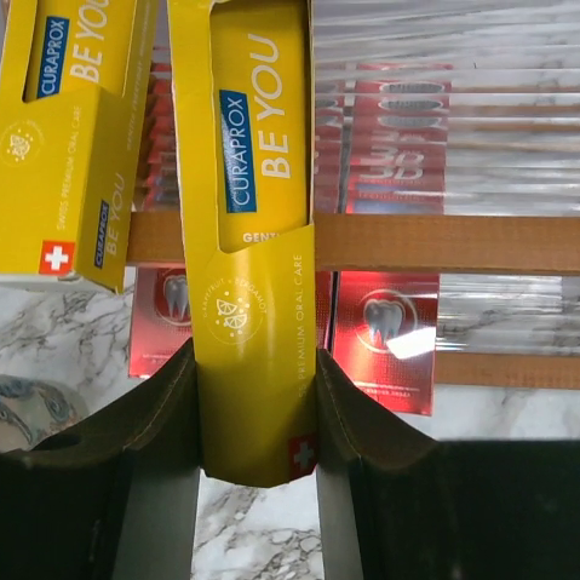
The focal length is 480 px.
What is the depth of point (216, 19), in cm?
12.0
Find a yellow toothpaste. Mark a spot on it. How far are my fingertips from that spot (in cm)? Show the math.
Where the fingertips would meet: pixel (265, 356), depth ≈ 14.9 cm
Yellow toothpaste: pixel (79, 53), depth ≈ 15.9 cm
Forward = object depth − fingertip depth = 15.9 − 14.9 = 1.0 cm
Right of the fingertips ≈ -6.4 cm
Down from the fingertips ≈ -10.1 cm
Total distance = √(forward² + right² + down²) = √(1.0² + (-6.4)² + (-10.1)²) = 12.0 cm
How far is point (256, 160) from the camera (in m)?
0.123
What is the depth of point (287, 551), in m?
0.304
